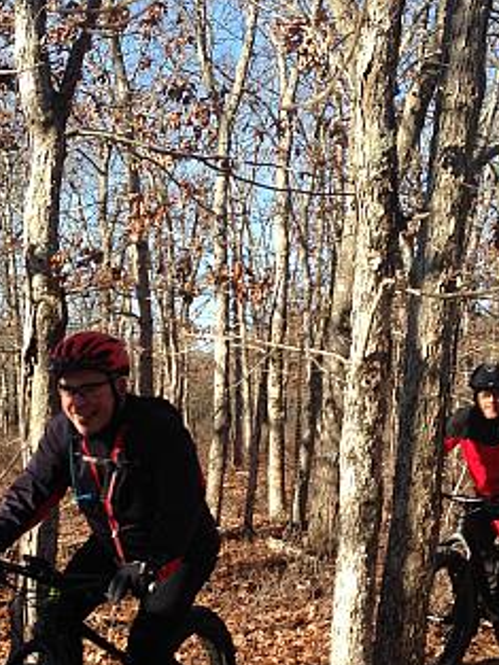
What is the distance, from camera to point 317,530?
12.2 meters

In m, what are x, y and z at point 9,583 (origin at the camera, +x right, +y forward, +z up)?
(-1.06, 4.06, -1.11)

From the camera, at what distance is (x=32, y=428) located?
6.60 metres

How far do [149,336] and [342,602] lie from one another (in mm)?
12533

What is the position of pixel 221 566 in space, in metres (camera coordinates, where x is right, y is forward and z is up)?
(-0.36, 12.27, -3.09)

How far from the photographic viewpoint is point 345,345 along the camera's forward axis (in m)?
11.4

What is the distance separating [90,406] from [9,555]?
669cm

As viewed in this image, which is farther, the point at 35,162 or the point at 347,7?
the point at 347,7

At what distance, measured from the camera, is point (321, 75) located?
38.1ft

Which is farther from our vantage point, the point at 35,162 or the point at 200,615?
the point at 35,162

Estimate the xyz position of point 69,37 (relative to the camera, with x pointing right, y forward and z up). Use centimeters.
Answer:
(-140, 760, 225)

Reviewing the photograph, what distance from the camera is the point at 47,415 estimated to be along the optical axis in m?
6.45

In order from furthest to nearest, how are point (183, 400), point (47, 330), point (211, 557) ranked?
point (183, 400) → point (47, 330) → point (211, 557)

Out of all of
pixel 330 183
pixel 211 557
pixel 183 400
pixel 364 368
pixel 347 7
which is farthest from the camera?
pixel 183 400

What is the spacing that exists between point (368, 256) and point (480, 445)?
11.8ft

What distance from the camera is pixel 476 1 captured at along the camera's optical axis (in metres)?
5.05

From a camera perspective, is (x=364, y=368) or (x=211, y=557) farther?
(x=211, y=557)

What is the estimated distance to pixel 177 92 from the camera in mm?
8441

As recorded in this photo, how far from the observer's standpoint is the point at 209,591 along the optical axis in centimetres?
1081

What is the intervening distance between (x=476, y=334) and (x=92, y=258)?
1012 centimetres

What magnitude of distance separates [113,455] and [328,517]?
8277mm

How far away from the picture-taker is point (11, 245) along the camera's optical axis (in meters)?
14.1

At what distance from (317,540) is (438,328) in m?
7.70
